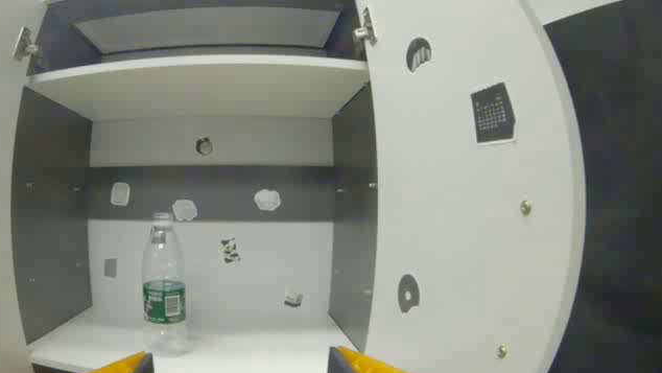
which is nearer, point (477, 20) or point (374, 319) Point (477, 20).
Depth check: which is nearer the camera, point (501, 144) or point (205, 372)? Point (501, 144).
depth from camera for point (266, 318)
Spell it out. Five hundred seventy-one millimetres.
how much behind point (429, 190) is point (229, 364)
Spell it out. Seventy-four millimetres.
how far point (374, 319) from point (501, 144)
Spell it out. Two hundred seventy-nine millimetres.
